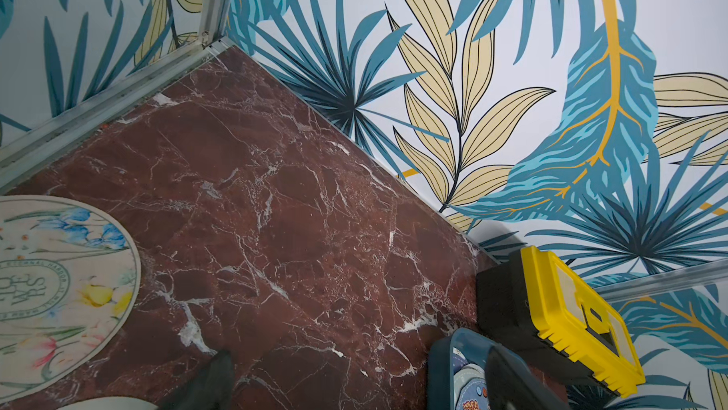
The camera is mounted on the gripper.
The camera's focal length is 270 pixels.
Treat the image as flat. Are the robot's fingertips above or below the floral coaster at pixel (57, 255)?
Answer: below
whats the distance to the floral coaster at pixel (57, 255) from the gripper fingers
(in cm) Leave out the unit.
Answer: 35.5
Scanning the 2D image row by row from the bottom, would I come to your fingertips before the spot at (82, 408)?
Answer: no
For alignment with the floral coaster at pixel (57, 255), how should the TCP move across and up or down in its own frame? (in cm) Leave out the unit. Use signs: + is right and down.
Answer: (-30.7, 7.8)
